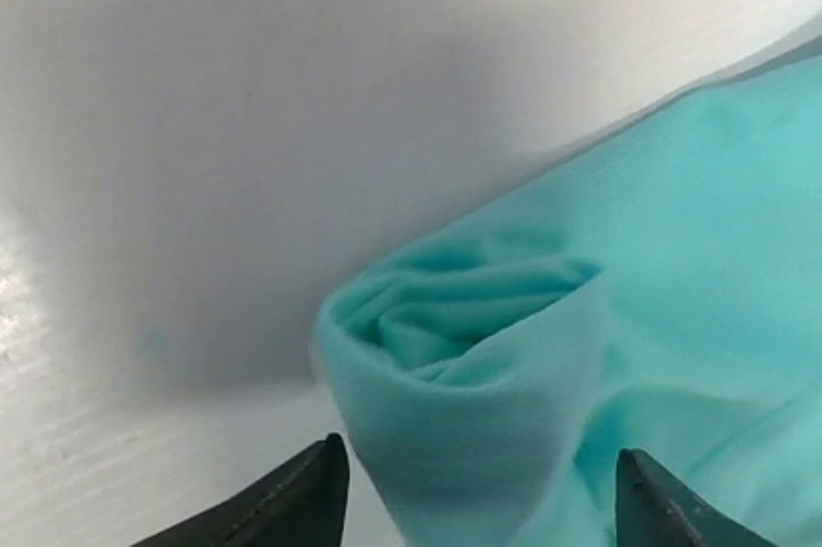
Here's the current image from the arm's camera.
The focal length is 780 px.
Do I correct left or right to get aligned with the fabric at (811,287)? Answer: right
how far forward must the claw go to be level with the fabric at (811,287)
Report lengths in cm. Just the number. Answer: 6.6
